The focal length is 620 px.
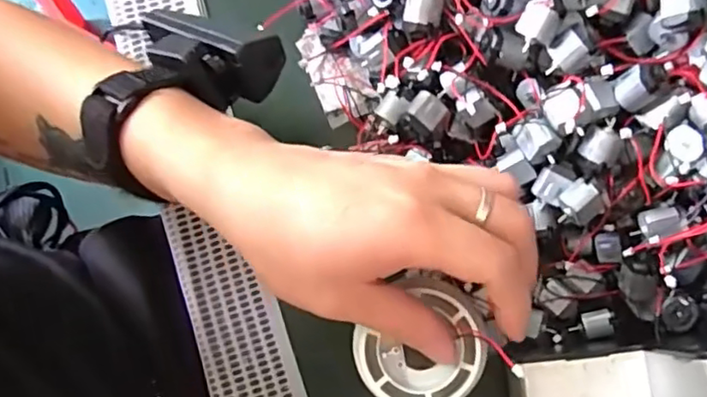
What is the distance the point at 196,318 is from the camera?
36.9 cm

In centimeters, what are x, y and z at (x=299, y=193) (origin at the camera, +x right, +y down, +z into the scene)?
(-2.1, -0.2, 24.4)

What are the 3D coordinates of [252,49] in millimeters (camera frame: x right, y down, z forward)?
(-49, -72, 309)

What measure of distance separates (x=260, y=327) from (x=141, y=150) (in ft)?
0.445

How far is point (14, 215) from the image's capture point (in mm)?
516

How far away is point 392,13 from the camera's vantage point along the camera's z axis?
340 millimetres

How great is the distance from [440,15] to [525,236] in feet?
0.465

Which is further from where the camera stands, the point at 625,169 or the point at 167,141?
the point at 625,169

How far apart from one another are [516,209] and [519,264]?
26mm

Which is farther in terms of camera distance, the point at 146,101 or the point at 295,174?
the point at 146,101

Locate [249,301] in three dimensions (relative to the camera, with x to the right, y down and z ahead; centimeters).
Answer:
(-6.0, 6.1, 36.6)

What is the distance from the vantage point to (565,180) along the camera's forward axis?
1.024 feet

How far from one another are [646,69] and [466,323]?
0.151 meters

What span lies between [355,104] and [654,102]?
172mm

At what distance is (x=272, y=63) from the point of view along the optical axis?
0.320 meters

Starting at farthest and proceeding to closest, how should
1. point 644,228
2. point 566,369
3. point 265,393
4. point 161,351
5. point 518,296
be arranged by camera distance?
point 161,351 → point 265,393 → point 644,228 → point 566,369 → point 518,296

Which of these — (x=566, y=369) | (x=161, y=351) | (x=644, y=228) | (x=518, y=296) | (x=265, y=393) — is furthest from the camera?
(x=161, y=351)

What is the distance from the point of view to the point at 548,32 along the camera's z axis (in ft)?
1.005

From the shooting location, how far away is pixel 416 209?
23.5 centimetres

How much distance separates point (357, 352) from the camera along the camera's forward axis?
28.1 cm

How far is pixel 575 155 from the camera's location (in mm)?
312

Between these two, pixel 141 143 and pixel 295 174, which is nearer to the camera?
pixel 295 174

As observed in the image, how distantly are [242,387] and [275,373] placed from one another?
0.81 inches
